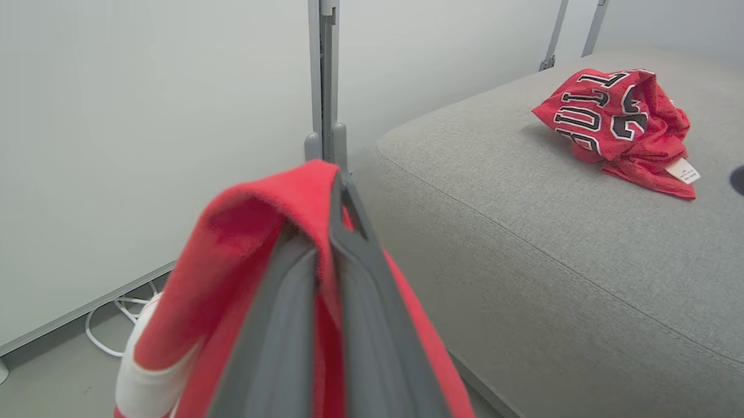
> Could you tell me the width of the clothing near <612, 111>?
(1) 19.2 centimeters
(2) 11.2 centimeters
(2)
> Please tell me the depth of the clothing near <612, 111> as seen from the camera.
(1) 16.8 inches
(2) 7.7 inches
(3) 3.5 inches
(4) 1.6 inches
(1)
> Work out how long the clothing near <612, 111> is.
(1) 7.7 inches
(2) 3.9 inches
(1)
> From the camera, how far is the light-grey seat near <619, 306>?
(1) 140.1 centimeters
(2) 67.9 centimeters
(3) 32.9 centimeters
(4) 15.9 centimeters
(3)
